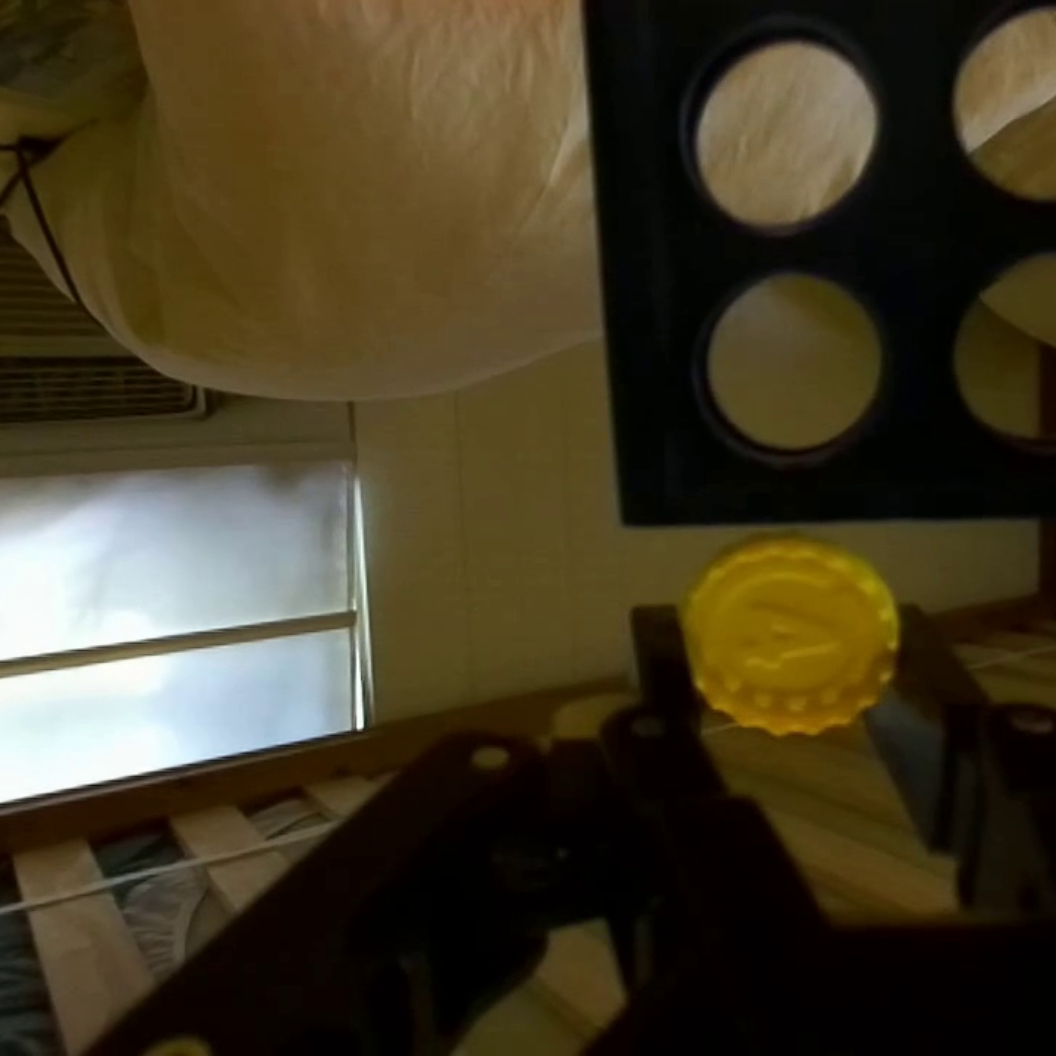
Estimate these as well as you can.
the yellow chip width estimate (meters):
0.031
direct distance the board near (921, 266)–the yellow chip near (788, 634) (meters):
0.054
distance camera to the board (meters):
0.140
